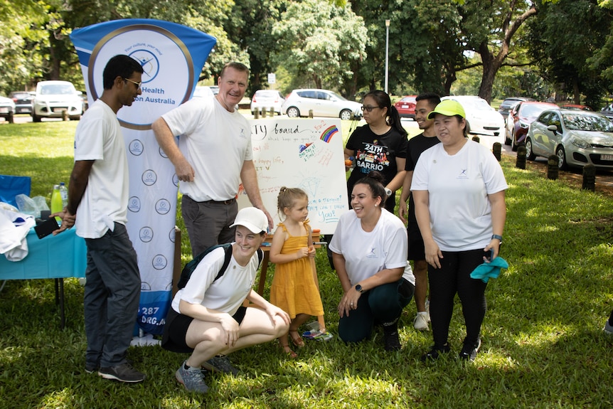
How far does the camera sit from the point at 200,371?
365 centimetres

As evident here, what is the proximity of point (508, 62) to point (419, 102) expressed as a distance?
43.8m

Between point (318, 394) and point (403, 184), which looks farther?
point (403, 184)

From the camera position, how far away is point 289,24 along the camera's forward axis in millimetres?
35250

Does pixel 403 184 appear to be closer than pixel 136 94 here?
No

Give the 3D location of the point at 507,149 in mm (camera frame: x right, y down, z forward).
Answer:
(6656, -1838, 18422)

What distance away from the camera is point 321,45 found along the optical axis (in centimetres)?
3416

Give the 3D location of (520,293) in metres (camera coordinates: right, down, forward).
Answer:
(2.13, 0.88, 5.52)

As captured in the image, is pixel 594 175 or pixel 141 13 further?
pixel 141 13

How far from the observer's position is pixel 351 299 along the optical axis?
13.8 feet

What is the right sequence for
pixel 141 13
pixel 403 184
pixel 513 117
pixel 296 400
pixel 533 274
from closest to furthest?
pixel 296 400
pixel 403 184
pixel 533 274
pixel 513 117
pixel 141 13

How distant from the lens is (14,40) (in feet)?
42.5

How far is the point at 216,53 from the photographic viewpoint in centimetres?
3597

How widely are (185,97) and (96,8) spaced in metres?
23.5

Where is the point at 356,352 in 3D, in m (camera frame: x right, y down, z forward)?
(0.38, 1.12, 4.22)

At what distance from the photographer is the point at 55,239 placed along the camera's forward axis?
416 centimetres

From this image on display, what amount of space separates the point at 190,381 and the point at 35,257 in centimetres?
158

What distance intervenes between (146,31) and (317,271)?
10.4 feet

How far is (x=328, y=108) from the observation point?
2739 centimetres

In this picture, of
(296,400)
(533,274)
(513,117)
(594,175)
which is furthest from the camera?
(513,117)

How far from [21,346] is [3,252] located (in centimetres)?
76

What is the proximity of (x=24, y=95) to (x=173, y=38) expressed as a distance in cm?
2847

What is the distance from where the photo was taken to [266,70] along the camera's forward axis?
4331cm
